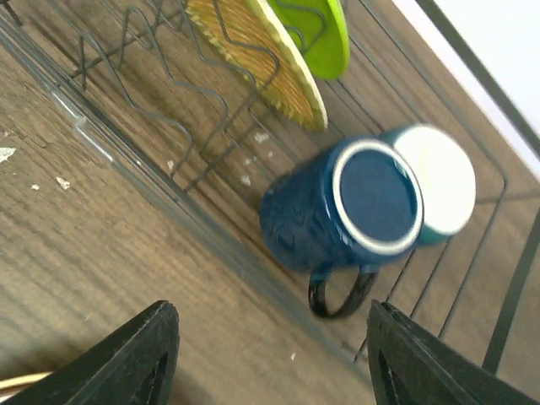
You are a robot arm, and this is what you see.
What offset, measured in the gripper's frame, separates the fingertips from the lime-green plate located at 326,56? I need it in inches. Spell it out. right two inches; up three inches; forward eight inches
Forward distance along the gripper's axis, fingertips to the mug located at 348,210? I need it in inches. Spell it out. four inches
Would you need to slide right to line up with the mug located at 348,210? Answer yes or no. yes
